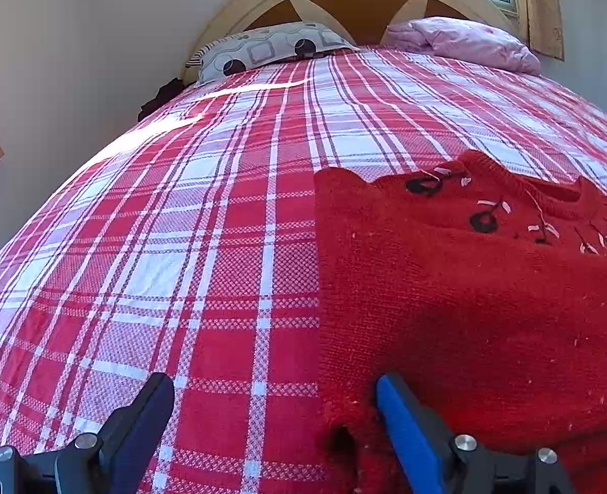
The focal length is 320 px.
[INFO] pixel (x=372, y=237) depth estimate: 6.0 in
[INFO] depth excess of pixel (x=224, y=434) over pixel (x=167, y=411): 0.9 in
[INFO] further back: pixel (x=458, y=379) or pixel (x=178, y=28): pixel (x=178, y=28)
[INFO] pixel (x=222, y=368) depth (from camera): 5.7 in
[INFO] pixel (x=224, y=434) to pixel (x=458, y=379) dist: 4.0 in
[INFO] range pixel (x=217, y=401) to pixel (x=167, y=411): 1.6 in
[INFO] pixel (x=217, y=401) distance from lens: 5.1 in
